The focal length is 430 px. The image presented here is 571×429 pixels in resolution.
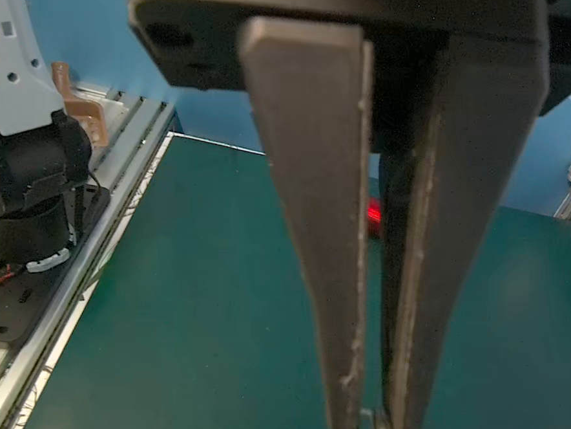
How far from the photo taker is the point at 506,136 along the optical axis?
7.7 cm

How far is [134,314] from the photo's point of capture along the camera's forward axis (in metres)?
0.46

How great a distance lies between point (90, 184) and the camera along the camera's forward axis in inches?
22.99

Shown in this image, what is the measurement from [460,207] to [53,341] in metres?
0.44

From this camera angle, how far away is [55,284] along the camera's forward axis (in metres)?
0.47

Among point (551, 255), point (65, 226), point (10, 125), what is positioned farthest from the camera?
point (551, 255)

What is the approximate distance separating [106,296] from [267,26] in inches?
17.26

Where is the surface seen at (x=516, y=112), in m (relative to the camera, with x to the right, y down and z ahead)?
(0.044, -0.018, 0.076)

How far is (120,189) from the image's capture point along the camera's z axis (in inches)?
23.33

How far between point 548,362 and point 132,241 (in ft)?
1.69

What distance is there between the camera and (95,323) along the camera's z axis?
1.468 feet

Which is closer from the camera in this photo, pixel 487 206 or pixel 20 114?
pixel 487 206

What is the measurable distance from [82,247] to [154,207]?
0.312 feet

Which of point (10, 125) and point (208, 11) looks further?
point (10, 125)

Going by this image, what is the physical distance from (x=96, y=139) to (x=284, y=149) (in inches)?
24.41

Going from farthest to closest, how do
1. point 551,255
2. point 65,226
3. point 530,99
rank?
1. point 551,255
2. point 65,226
3. point 530,99

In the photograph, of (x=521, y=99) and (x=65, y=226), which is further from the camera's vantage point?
(x=65, y=226)

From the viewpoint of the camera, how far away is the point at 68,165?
0.43 meters

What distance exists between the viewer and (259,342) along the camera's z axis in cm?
45.2

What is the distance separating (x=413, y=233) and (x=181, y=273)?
0.44 meters

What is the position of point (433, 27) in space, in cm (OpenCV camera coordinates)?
(2.7, -3.1, 7.7)

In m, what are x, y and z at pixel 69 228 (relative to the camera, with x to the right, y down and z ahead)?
(-0.205, 0.016, 0.492)

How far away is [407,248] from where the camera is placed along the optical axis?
9.1cm
